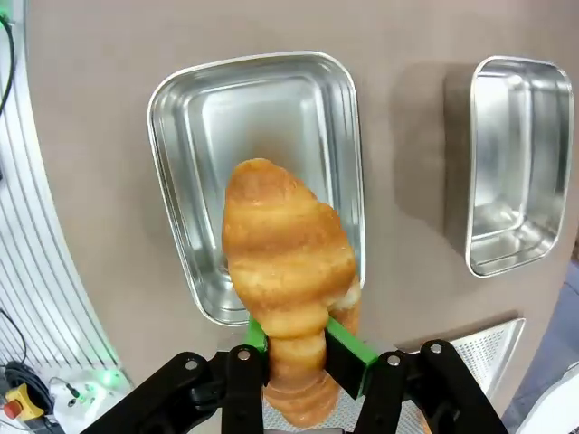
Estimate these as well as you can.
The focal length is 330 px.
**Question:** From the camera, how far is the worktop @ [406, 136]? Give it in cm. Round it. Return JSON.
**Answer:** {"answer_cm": 26}

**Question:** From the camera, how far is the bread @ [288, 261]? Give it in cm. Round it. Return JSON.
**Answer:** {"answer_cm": 11}

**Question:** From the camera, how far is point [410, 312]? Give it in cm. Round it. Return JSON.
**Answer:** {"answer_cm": 33}

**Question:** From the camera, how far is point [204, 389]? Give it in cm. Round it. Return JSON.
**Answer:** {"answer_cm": 9}

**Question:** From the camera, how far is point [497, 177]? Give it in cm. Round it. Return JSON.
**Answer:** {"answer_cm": 28}

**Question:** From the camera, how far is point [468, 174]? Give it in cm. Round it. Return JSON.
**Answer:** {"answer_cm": 22}

